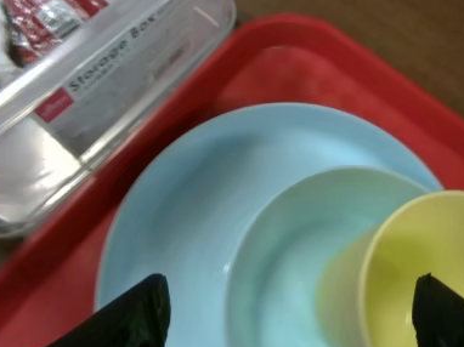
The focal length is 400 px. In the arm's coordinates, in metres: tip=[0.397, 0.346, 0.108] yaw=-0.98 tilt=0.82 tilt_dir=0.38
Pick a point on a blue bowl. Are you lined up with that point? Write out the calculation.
Blue bowl: pixel (284, 260)
Spot straight below the gripper: (244, 296)
Offset right in the picture ≈ 0.020 m
Offset up in the picture ≈ 0.018 m
Picture right, in the arm's axes = (cos(yaw), sin(yaw)) = (cos(-0.98), sin(-0.98)) = (0.557, -0.830)
Picture up, in the arm's axes = (-sin(yaw), cos(yaw)) = (0.830, 0.557)
Move = offset right × picture right + offset up × picture up = 0.020 × (0.557, -0.830) + 0.018 × (0.830, 0.557) = (0.026, -0.007) m
Goal = tip + move = (0.397, 0.346) + (0.026, -0.007) = (0.423, 0.339) m
Distance to move = √(0.026² + (-0.007)²) = 0.027 m
Lined up (within 0.02 m)? 0.027 ≥ 0.02, so no
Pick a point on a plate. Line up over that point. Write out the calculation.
Plate: pixel (175, 234)
Spot straight below the gripper: (244, 296)
Offset right in the picture ≈ -0.036 m
Offset up in the picture ≈ 0.029 m
Picture right, in the arm's axes = (cos(yaw), sin(yaw)) = (cos(-0.98), sin(-0.98)) = (0.557, -0.830)
Picture up, in the arm's axes = (-sin(yaw), cos(yaw)) = (0.830, 0.557)
Move = offset right × picture right + offset up × picture up = -0.036 × (0.557, -0.830) + 0.029 × (0.830, 0.557) = (0.004, 0.046) m
Goal = tip + move = (0.397, 0.346) + (0.004, 0.046) = (0.401, 0.392) m
Distance to move = √(0.004² + 0.046²) = 0.046 m
Already lined up (within 0.02 m)? 0.046 ≥ 0.02, so no
